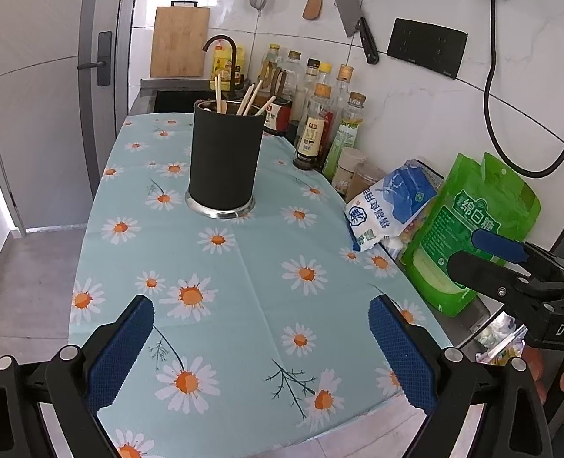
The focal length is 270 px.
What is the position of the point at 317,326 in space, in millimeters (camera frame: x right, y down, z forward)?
(43, 116, 303)

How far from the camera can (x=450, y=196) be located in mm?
342

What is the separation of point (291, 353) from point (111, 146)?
4.639ft

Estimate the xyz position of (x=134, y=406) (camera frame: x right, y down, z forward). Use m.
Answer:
(-0.132, 0.165, 0.179)

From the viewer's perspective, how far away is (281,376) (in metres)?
0.245

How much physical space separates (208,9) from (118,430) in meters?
1.413

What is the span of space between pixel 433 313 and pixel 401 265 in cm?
10.2

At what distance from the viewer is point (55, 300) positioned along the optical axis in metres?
1.002

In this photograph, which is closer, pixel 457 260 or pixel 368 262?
pixel 457 260

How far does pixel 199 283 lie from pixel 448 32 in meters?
0.552

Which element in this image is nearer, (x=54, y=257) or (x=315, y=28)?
(x=315, y=28)

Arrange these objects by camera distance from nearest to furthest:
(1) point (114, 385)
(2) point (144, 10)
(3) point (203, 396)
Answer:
(1) point (114, 385)
(3) point (203, 396)
(2) point (144, 10)

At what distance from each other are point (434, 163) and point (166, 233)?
17.67 inches

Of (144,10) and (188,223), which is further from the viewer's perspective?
(144,10)

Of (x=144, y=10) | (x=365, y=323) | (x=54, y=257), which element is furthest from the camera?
(x=54, y=257)

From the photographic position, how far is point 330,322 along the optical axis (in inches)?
12.22

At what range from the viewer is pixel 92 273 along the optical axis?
0.898ft

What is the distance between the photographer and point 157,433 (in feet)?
0.547

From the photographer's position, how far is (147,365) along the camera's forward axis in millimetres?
216

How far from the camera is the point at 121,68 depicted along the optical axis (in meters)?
0.938

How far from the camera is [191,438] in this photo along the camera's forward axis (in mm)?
173

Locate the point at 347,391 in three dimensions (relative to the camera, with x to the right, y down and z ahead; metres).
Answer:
(0.072, 0.172, 0.242)

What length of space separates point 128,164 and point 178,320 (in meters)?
0.379
